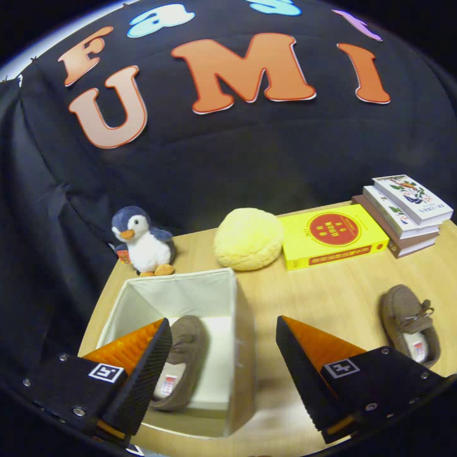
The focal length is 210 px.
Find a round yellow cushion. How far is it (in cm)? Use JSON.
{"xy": [249, 239], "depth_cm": 42.6}
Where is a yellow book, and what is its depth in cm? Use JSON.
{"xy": [334, 236], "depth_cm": 45.0}
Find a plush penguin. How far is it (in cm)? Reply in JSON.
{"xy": [144, 241], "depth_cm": 49.5}
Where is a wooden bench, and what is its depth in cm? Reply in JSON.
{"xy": [331, 298], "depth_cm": 36.5}
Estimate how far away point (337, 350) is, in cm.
8.3
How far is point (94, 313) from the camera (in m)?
0.464
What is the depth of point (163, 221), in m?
0.797
